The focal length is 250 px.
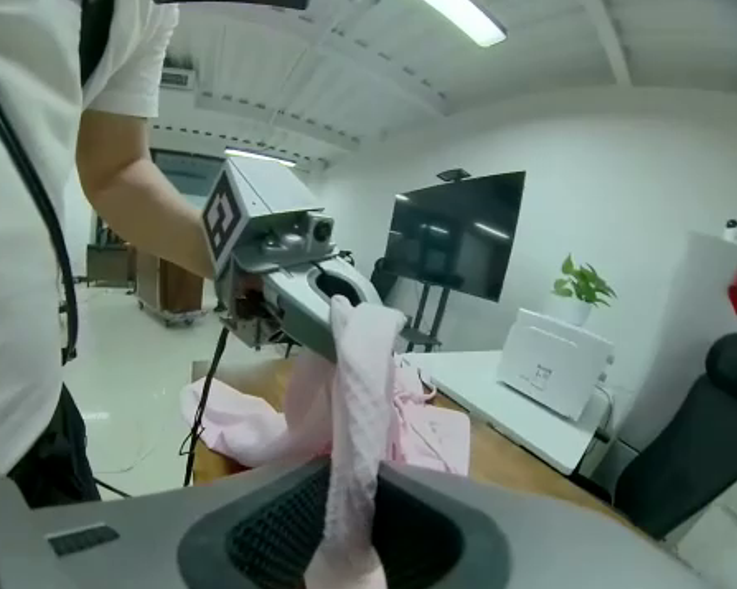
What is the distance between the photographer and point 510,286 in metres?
1.685

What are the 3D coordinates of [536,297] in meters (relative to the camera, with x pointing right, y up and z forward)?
(1.130, 0.008, 1.529)

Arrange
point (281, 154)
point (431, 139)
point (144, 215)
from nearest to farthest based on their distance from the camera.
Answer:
point (144, 215), point (431, 139), point (281, 154)

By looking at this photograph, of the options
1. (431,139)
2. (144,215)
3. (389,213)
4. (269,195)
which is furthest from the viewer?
(389,213)

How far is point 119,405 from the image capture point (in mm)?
1087

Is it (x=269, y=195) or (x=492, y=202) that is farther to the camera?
(x=492, y=202)

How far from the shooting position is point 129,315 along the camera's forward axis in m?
2.319

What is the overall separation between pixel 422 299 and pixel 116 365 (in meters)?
2.641

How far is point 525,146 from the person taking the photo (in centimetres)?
162.9

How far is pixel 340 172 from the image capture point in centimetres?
383.8

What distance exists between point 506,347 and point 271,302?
78.4 centimetres

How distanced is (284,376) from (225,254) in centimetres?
45.0

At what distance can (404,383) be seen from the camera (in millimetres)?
569

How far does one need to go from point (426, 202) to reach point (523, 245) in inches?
29.43

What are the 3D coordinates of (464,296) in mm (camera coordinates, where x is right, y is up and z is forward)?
(772, -1, 1968)

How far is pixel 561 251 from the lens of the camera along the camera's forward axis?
1422 mm

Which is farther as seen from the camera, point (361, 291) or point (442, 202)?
point (442, 202)

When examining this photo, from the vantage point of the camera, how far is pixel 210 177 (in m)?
3.749

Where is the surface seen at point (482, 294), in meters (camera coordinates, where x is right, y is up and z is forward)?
(0.621, 0.011, 1.315)

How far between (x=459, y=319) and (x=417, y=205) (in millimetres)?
944

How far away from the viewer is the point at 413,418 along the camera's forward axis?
0.441 meters

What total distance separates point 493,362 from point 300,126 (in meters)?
3.580

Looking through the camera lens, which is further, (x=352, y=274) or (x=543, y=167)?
(x=543, y=167)
